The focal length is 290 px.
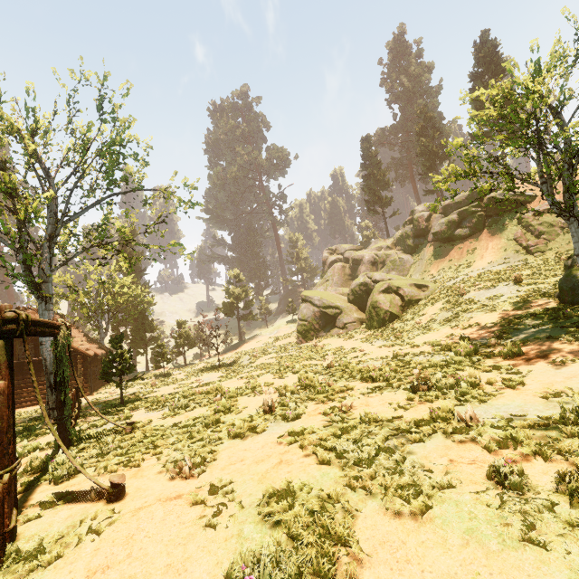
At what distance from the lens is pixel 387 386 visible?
8945 mm

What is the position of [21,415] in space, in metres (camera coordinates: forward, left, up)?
(19.56, 18.13, -8.53)

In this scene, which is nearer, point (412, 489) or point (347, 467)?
point (412, 489)

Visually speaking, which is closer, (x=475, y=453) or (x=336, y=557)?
(x=336, y=557)

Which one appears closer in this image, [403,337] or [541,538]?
[541,538]

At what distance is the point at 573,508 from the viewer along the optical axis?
3.30 metres

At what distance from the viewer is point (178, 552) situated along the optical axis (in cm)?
388

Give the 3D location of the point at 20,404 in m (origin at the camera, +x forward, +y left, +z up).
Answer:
(22.84, 21.24, -9.10)

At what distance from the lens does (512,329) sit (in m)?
11.5

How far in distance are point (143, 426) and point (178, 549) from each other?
21.0 feet

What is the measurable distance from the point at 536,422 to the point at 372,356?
9.43 m

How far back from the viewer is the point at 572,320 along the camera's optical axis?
10477 mm

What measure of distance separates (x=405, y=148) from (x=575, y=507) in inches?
2431

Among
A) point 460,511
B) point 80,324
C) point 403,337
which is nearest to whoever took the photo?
point 460,511

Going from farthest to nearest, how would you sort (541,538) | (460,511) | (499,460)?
1. (499,460)
2. (460,511)
3. (541,538)

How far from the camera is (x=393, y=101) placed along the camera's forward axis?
54031 mm

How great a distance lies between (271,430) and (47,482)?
5.00 meters

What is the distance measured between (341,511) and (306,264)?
2506 inches

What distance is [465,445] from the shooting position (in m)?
4.93

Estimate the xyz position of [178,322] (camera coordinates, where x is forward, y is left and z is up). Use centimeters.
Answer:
(3812, 1459, -435)

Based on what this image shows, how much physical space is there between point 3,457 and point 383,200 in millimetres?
44848

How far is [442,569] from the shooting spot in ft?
9.77

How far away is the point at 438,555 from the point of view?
3127 millimetres
